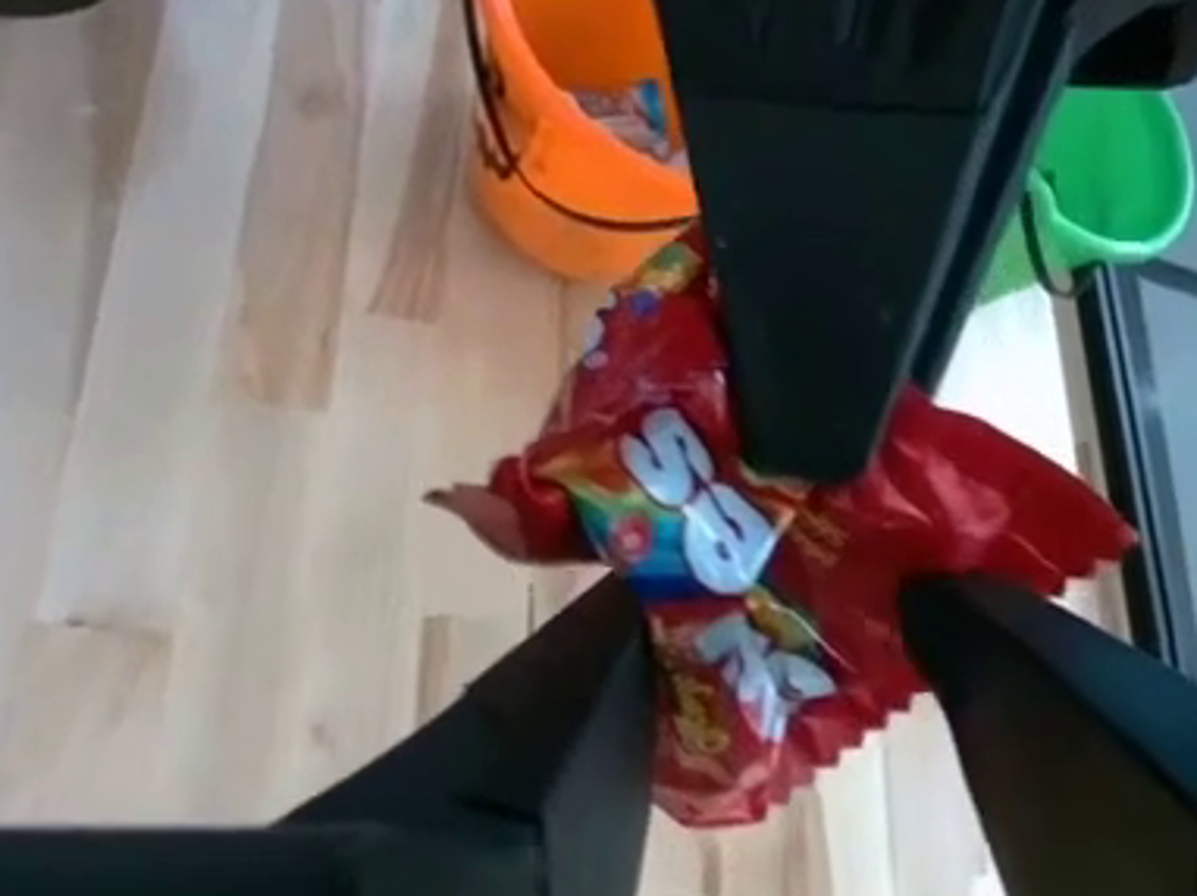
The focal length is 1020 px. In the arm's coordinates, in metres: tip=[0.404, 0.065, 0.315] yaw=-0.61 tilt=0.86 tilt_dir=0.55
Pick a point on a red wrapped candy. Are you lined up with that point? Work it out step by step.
Red wrapped candy: pixel (734, 556)
Spot straight below the gripper: (832, 624)
Offset right in the image ≈ -0.014 m
Offset up in the image ≈ 0.005 m
Image right, in the arm's axes = (cos(yaw), sin(yaw)) = (cos(-0.61), sin(-0.61)) = (0.820, -0.573)
Image up, in the arm's axes = (-sin(yaw), cos(yaw)) = (0.573, 0.820)
Move = offset right · image right + offset up · image up = -0.014 · (0.820, -0.573) + 0.005 · (0.573, 0.820) = (-0.009, 0.012) m
Target = tip + move = (0.404, 0.065) + (-0.009, 0.012) = (0.395, 0.077) m
Length of the move = √((-0.009)² + 0.012²) = 0.015 m
Lined up (within 0.02 m)? 0.015 < 0.02, so yes
